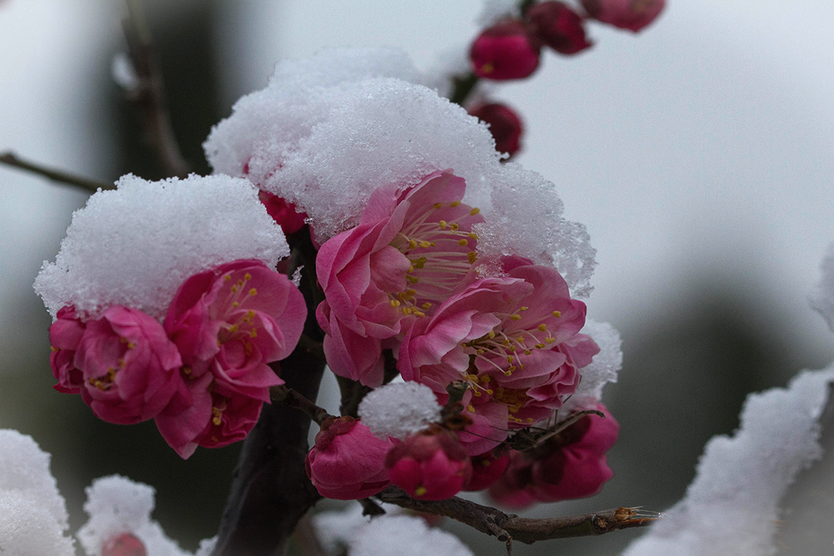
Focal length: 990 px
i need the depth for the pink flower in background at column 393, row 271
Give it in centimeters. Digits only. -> 12.1
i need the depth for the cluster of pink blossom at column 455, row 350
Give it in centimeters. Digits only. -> 11.7
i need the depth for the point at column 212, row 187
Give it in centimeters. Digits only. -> 12.0
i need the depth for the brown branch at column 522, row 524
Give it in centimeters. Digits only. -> 11.8
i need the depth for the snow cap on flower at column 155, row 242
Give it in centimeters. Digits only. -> 11.4
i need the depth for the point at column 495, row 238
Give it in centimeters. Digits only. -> 12.8
